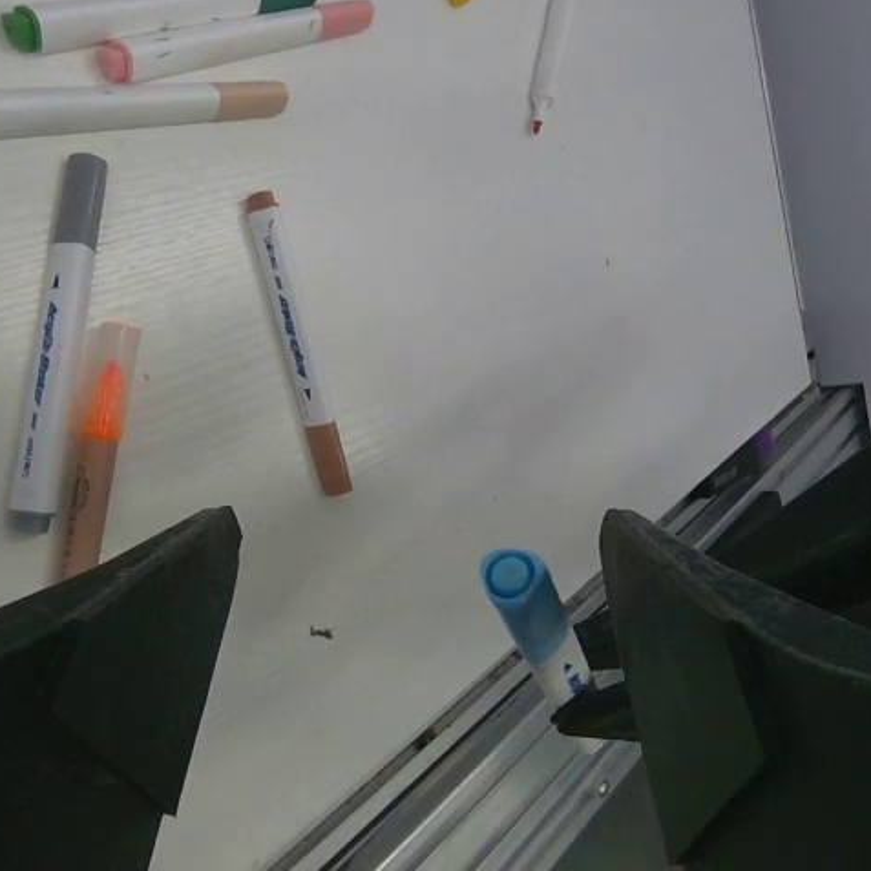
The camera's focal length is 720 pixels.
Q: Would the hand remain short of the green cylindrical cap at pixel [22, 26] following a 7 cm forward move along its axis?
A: yes
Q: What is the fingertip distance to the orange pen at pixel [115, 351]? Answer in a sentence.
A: Measured at the fingertips, my distance to the orange pen at pixel [115, 351] is 14.4 cm.
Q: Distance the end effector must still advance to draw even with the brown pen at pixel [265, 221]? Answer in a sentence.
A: The forward offset of the brown pen at pixel [265, 221] from the gripper's fingertips along the tool axis is 15.6 cm.
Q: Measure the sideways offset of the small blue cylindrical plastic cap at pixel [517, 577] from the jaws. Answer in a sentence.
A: To line the gripper up with the small blue cylindrical plastic cap at pixel [517, 577], it needs to move 1.9 cm right.
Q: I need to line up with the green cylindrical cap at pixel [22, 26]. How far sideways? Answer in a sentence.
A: The lateral move that lines the hand up with the green cylindrical cap at pixel [22, 26] is 12.3 cm left.
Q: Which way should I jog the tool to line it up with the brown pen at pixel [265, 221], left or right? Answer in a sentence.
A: Relative to the end effector, the brown pen at pixel [265, 221] falls on the left.
